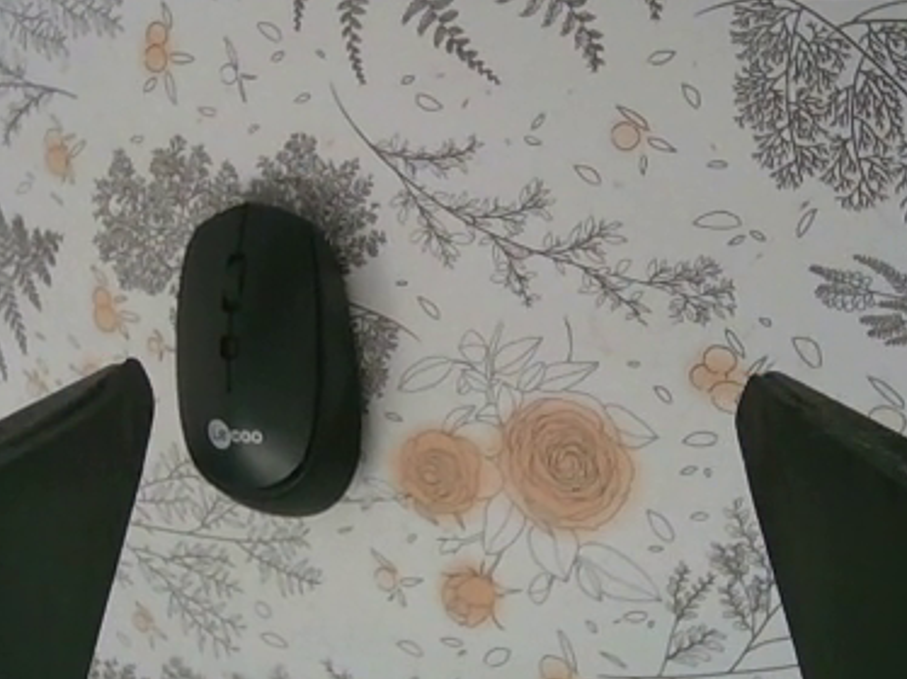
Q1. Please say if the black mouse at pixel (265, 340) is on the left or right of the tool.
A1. left

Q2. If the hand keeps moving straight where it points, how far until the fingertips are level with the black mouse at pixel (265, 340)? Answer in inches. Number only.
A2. 3.2

